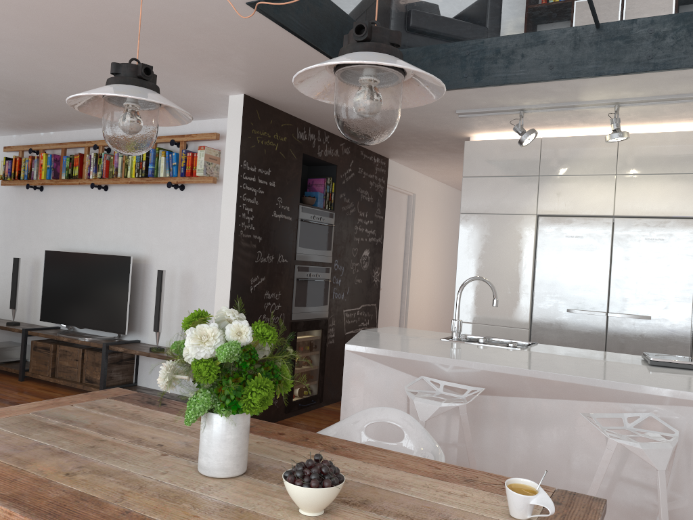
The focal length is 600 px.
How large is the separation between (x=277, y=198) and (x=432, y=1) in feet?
6.55

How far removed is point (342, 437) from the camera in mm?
2544

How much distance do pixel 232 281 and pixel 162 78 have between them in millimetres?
1479

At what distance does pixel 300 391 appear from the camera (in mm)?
5187

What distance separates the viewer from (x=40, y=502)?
1.34m

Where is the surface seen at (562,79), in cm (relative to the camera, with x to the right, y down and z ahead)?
(128, -107, 356)

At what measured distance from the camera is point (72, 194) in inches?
239

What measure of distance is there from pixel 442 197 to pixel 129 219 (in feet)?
13.4

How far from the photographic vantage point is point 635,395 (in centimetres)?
268

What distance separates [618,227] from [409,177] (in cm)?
292

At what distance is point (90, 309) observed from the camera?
558 cm

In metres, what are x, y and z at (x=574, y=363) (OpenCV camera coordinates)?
(1.16, 0.53, 3.07)

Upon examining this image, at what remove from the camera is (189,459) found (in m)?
1.69

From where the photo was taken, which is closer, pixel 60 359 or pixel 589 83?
pixel 589 83

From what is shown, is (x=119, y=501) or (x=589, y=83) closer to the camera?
(x=119, y=501)

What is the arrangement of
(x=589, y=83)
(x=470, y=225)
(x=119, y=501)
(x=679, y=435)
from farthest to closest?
(x=470, y=225) → (x=589, y=83) → (x=679, y=435) → (x=119, y=501)

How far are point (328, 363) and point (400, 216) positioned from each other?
2230 millimetres

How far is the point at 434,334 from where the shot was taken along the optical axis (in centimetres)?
396

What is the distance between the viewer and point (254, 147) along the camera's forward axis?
4.48 m

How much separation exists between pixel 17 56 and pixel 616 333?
4557 mm

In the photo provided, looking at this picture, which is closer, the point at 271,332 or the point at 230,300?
the point at 271,332

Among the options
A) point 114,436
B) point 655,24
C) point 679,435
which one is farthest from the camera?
point 655,24

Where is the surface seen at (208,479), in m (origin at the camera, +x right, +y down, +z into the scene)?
(-0.36, 0.57, 1.55)
